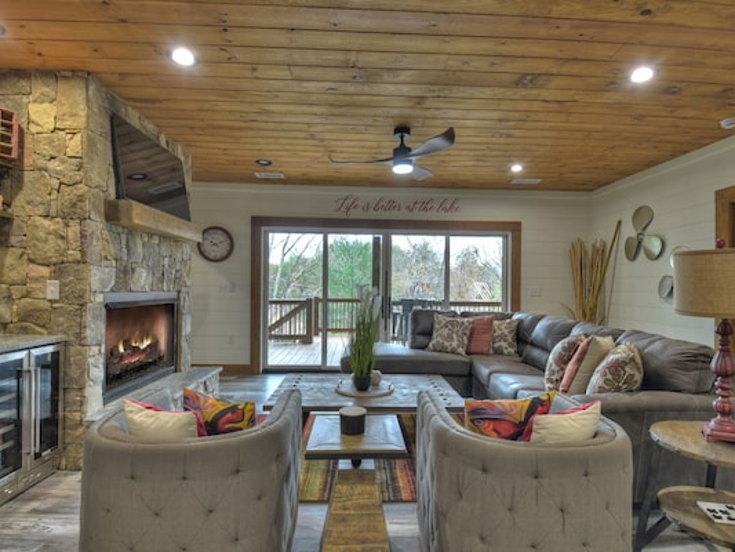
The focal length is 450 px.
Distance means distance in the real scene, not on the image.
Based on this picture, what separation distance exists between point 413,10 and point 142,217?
235 centimetres

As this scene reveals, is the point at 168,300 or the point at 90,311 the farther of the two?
the point at 168,300

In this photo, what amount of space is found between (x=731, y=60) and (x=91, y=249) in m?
4.20

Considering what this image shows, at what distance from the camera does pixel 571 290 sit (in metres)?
6.51

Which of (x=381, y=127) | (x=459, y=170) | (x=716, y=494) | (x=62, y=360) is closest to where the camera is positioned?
(x=716, y=494)

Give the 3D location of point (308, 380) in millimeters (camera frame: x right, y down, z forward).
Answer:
(-464, 818, 3527)

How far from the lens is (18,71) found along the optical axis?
3.01 meters

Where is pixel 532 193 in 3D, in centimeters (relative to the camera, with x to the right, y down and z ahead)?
(238, -118, 643)

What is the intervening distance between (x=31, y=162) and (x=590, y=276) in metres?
6.31

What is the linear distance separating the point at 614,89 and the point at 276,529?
3357 millimetres

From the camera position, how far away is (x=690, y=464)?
7.91 feet

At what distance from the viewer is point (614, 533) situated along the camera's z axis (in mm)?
1468

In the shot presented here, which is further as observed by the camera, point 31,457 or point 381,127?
point 381,127

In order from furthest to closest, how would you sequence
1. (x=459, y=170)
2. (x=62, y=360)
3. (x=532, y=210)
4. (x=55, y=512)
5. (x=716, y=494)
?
(x=532, y=210) > (x=459, y=170) > (x=62, y=360) > (x=55, y=512) > (x=716, y=494)

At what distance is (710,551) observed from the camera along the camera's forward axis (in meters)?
2.14

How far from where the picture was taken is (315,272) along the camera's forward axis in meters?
6.39

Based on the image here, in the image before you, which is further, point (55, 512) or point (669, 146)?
point (669, 146)

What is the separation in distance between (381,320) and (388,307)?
8.8 inches

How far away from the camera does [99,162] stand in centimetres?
313

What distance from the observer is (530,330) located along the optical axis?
4762 mm

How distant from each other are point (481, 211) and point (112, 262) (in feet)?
15.7

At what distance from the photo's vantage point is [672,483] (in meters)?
2.41

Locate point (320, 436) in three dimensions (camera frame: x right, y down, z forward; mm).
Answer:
(-260, 895, 2503)
